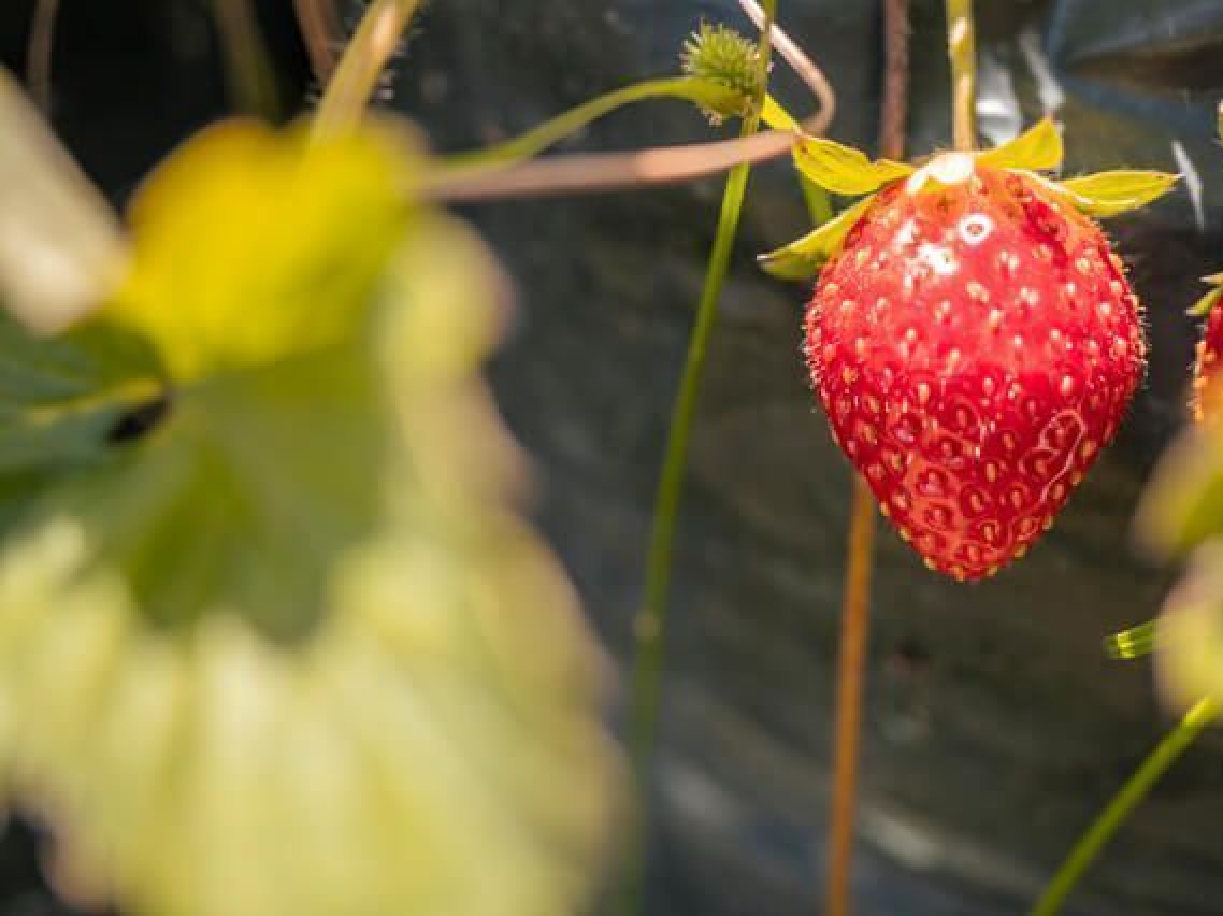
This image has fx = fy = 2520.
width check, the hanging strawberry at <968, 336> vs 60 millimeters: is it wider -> no
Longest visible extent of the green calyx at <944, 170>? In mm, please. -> 39 millimeters
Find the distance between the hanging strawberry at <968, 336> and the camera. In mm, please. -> 226 millimeters
